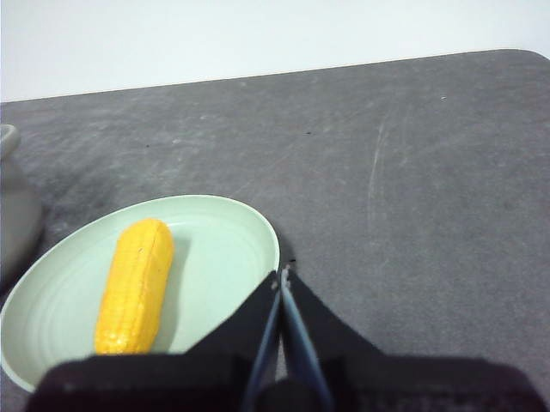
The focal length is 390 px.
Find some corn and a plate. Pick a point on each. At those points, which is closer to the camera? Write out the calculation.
Corn: at (129, 319), depth: about 23.7 cm
Plate: at (226, 252), depth: about 32.3 cm
Comparison: 23.7 < 32.3
Closer: corn
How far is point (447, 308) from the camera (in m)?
0.256
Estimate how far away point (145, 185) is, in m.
0.448
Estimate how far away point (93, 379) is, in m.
0.053
